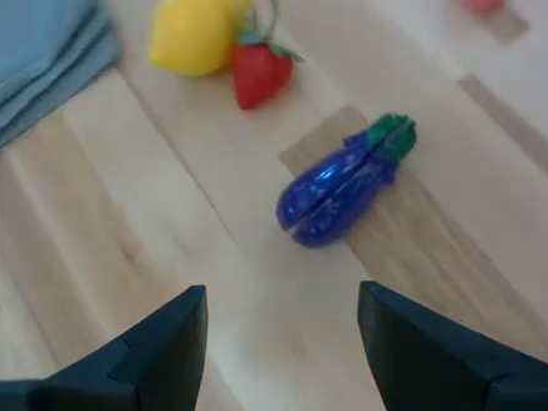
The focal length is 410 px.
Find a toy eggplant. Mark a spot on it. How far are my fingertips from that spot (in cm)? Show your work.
Where the fingertips would meet: pixel (280, 301), depth ≈ 11.0 cm
Toy eggplant: pixel (327, 199), depth ≈ 17.5 cm
Forward = object depth − fingertip depth = 17.5 − 11.0 = 6.5 cm
Right of the fingertips ≈ 2.6 cm
Down from the fingertips ≈ -3.2 cm
Distance = √(forward² + right² + down²) = √(6.5² + 2.6² + (-3.2)²) = 7.7 cm
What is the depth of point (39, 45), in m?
0.247
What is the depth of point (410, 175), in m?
0.196
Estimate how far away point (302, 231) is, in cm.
17.8
